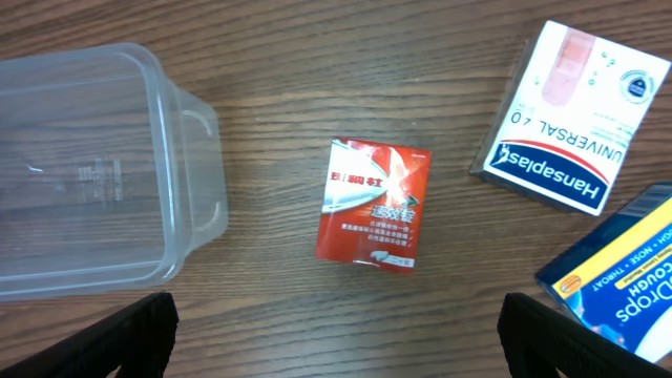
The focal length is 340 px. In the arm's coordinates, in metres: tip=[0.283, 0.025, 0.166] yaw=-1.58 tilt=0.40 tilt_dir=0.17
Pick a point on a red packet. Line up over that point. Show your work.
Red packet: at (374, 205)
Going straight down, the gripper lands at: (348, 230)
Error right in the image ≈ 0.018 m
Error up in the image ≈ 0.018 m
Image right, in the arm's axes = (cos(yaw), sin(yaw)) = (cos(-1.58), sin(-1.58)) = (-0.009, -1.000)
Image up, in the arm's axes = (-sin(yaw), cos(yaw)) = (1.000, -0.009)
Move = error right × image right + error up × image up = 0.018 × (-0.009, -1.000) + 0.018 × (1.000, -0.009) = (0.018, -0.018) m
Goal = tip + move = (0.283, 0.025) + (0.018, -0.018) = (0.301, 0.007) m
Length of the move = √(0.018² + (-0.018)²) = 0.025 m
Already lined up (within 0.02 m)? 0.025 ≥ 0.02, so no
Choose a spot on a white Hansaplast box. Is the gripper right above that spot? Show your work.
White Hansaplast box: at (561, 120)
Going straight down, the gripper lands at: (348, 230)
Error right in the image ≈ 0.137 m
Error up in the image ≈ 0.075 m
Image right, in the arm's axes = (cos(yaw), sin(yaw)) = (cos(-1.58), sin(-1.58)) = (-0.009, -1.000)
Image up, in the arm's axes = (-sin(yaw), cos(yaw)) = (1.000, -0.009)
Move = error right × image right + error up × image up = 0.137 × (-0.009, -1.000) + 0.075 × (1.000, -0.009) = (0.074, -0.138) m
Goal = tip + move = (0.283, 0.025) + (0.074, -0.138) = (0.357, -0.113) m
Length of the move = √(0.074² + (-0.138)²) = 0.157 m
Lined up (within 0.02 m)? 0.157 ≥ 0.02, so no
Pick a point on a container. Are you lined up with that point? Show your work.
Container: at (193, 210)
Going straight down, the gripper lands at: (348, 230)
Error right in the image ≈ -0.097 m
Error up in the image ≈ 0.016 m
Image right, in the arm's axes = (cos(yaw), sin(yaw)) = (cos(-1.58), sin(-1.58)) = (-0.009, -1.000)
Image up, in the arm's axes = (-sin(yaw), cos(yaw)) = (1.000, -0.009)
Move = error right × image right + error up × image up = -0.097 × (-0.009, -1.000) + 0.016 × (1.000, -0.009) = (0.017, 0.097) m
Goal = tip + move = (0.283, 0.025) + (0.017, 0.097) = (0.300, 0.122) m
Length of the move = √(0.017² + 0.097²) = 0.098 m
Lined up (within 0.02 m)? 0.098 ≥ 0.02, so no
